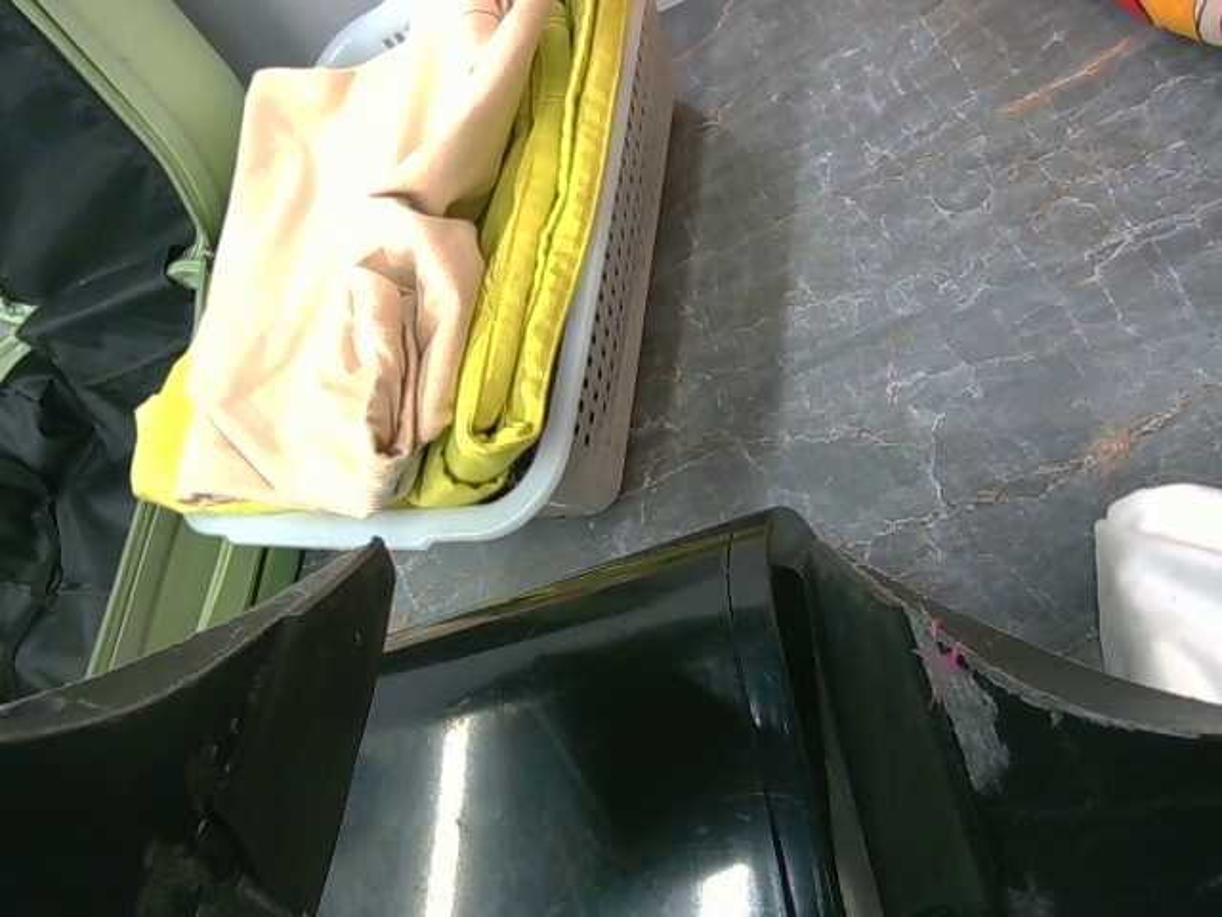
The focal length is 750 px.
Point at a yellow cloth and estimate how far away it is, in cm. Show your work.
Position in the image: (541, 253)
Endpoints: (495, 245), (580, 269)
Size in pixels = sqrt((580 - 495)**2 + (269 - 245)**2) = 88 px
Actual size ~ 3.4 cm
Distance = focal length * actual size / size in pixels = 750 * 3.4 / 88 = 29.0 cm
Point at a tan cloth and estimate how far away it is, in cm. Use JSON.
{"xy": [329, 344], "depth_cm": 32.5}
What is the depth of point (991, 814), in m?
0.080
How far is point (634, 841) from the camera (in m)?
0.133
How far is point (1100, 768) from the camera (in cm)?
6.2
